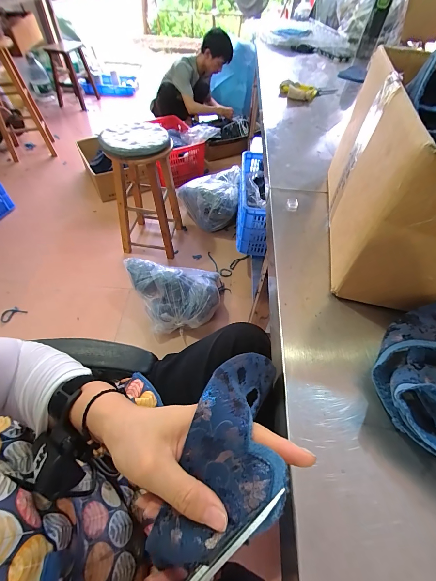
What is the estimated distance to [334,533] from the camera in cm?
22.4

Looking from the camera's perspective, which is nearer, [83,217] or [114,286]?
[114,286]

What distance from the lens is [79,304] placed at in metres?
1.402

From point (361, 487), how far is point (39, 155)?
2818 millimetres

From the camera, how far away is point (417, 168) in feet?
0.746

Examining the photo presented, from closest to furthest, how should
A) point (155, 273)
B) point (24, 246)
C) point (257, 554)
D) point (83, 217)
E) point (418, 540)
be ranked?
point (418, 540) → point (257, 554) → point (155, 273) → point (24, 246) → point (83, 217)

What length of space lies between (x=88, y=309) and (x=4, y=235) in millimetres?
852

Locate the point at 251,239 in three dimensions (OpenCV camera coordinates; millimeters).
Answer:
(161, -244, 1286)

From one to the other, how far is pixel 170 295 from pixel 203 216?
0.640 meters

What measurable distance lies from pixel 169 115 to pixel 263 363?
2.472 metres

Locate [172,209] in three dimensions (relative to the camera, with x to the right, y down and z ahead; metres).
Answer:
(-0.264, -0.470, 1.570)

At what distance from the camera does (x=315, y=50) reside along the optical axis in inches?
50.70

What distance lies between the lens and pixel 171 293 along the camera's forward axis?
3.752ft

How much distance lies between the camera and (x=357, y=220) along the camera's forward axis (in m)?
0.322

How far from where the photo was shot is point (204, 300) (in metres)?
1.146

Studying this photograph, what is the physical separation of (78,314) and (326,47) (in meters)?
1.884

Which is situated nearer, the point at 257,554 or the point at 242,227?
the point at 257,554

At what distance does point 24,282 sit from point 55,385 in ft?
4.804

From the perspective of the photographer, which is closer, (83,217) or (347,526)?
(347,526)

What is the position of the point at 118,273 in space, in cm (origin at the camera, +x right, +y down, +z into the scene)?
(-53.5, -9.2, 144.9)

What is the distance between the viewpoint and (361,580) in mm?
209

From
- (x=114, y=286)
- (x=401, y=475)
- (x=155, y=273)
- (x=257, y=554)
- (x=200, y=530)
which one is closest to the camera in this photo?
(x=200, y=530)

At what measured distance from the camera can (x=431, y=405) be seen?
0.261 m
